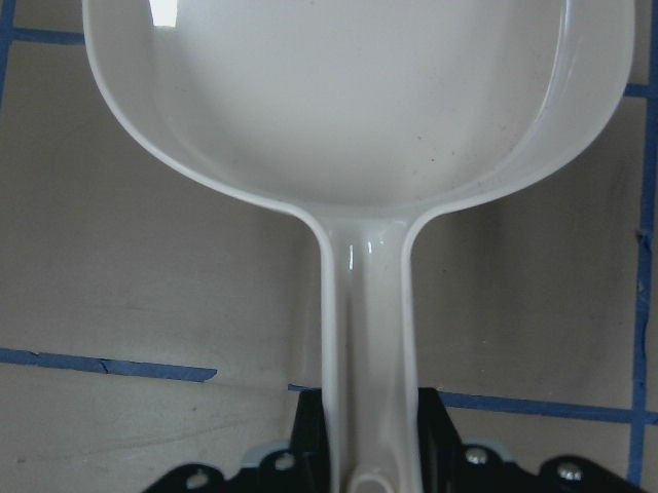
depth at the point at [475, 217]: 32.0 centimeters.
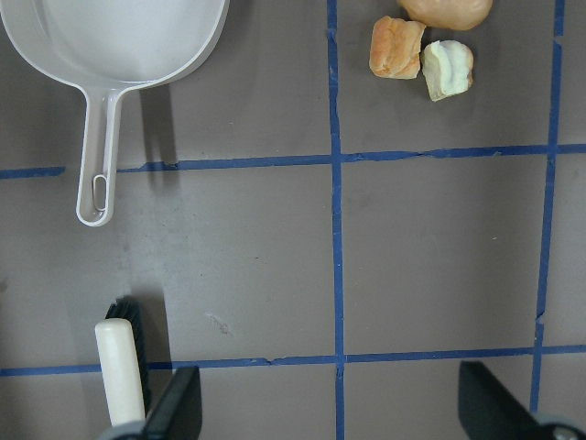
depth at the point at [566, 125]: 46.2 centimeters.
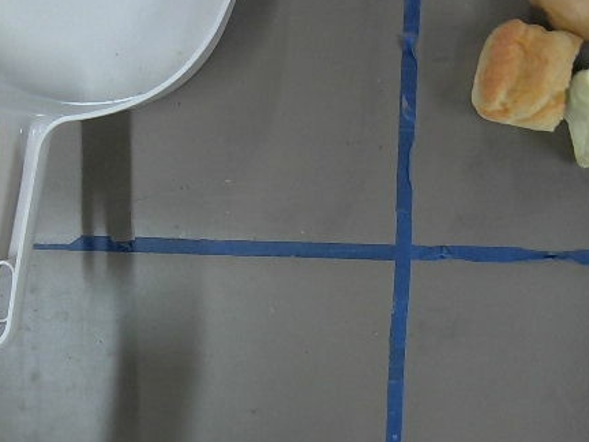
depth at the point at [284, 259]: 34.4 centimeters.
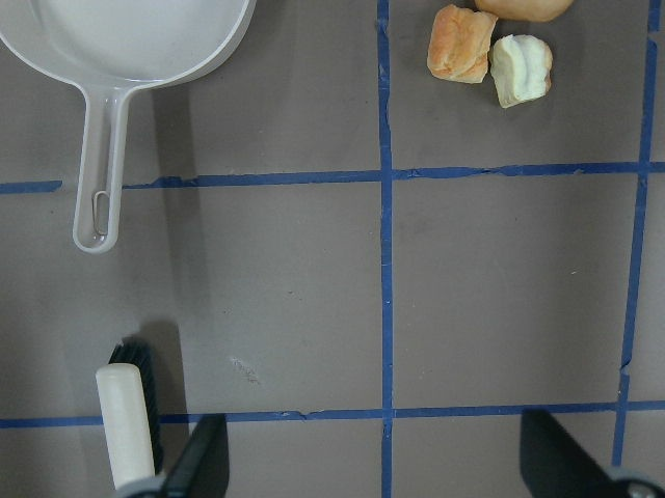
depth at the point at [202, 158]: 44.6 centimeters.
